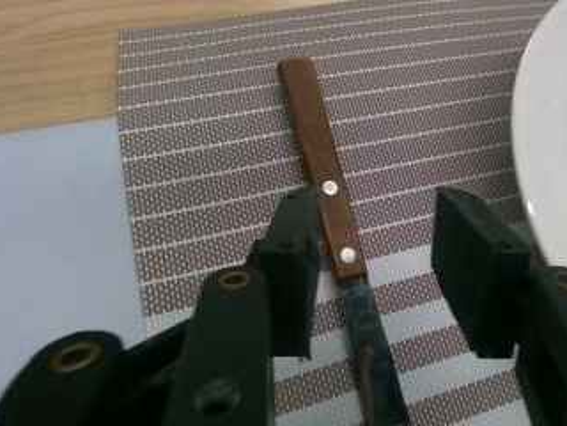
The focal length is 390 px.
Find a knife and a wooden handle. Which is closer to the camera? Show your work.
Knife: at (372, 366), depth ≈ 14.3 cm
Wooden handle: at (298, 75), depth ≈ 16.9 cm
Compare the depths: 14.3 < 16.9
Closer to the camera: knife
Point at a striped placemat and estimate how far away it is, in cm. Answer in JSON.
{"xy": [415, 59], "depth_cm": 19.5}
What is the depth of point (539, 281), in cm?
7.4
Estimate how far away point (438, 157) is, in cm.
17.8
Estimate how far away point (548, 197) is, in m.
0.143
